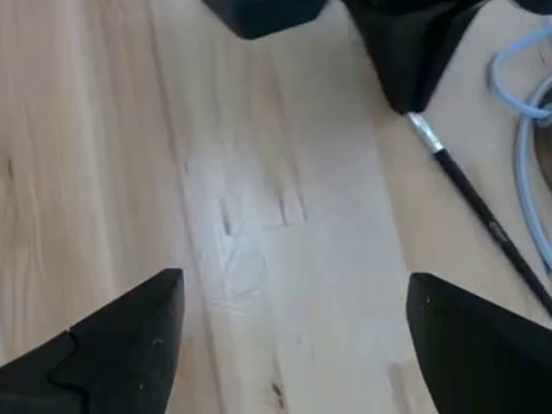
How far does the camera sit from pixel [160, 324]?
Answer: 8.5 cm
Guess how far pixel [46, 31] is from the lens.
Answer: 21.0 cm
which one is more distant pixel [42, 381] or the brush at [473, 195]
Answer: The brush at [473, 195]
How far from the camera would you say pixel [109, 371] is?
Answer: 6.4 cm
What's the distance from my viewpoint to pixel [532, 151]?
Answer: 27.4 cm
